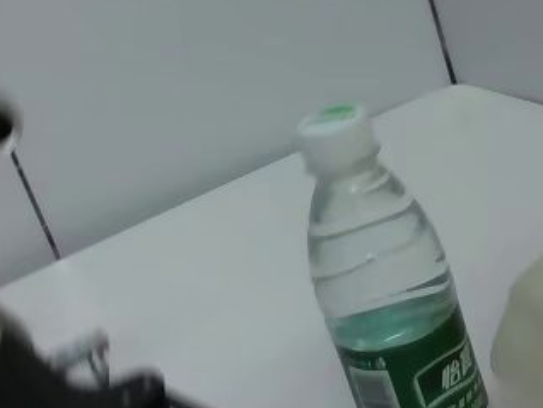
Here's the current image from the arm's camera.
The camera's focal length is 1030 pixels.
depth at the spot at (87, 229) ... 95.3 centimetres
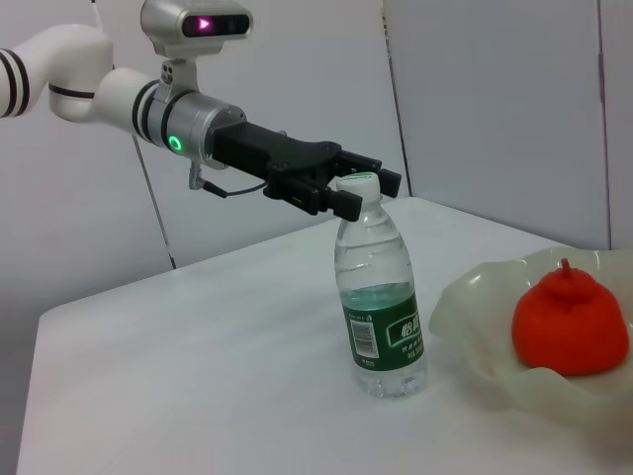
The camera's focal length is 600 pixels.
depth at the spot at (142, 354) ... 65.9 centimetres
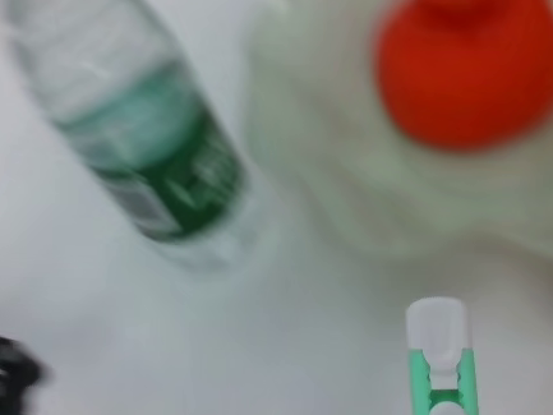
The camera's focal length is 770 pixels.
depth at the spot at (395, 147) ... 36.5 centimetres
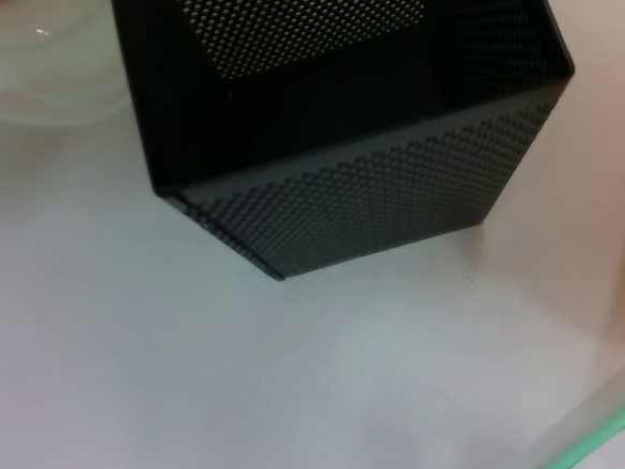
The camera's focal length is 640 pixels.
depth at the spot at (578, 404) ... 19.6 centimetres
